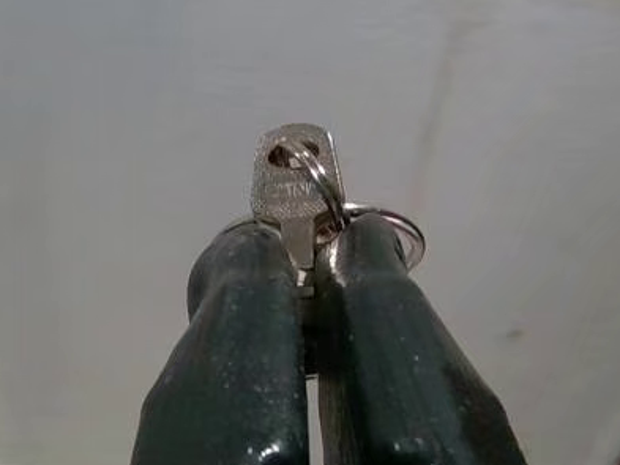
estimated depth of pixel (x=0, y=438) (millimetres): 839
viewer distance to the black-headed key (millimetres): no black-headed key in this image
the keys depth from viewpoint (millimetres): 97
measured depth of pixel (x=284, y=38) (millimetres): 543
